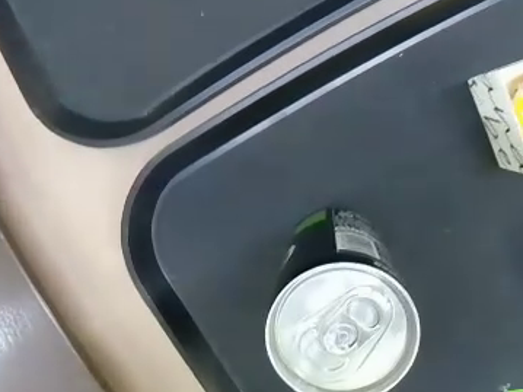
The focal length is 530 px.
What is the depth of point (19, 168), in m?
0.284
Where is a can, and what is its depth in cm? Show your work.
Pixel: (344, 322)
Edge pixels: (279, 289), (420, 332)
Size in pixels = sqrt((420 - 279)^2 + (332 - 289)^2) = 147 px
Real size ≈ 5.0 cm
Distance from the camera = focal length * real size / size in pixels = 530 * 5.0 / 147 = 18.0 cm
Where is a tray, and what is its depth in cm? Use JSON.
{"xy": [373, 131], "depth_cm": 27.2}
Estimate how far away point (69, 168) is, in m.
0.284
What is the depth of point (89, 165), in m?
0.283
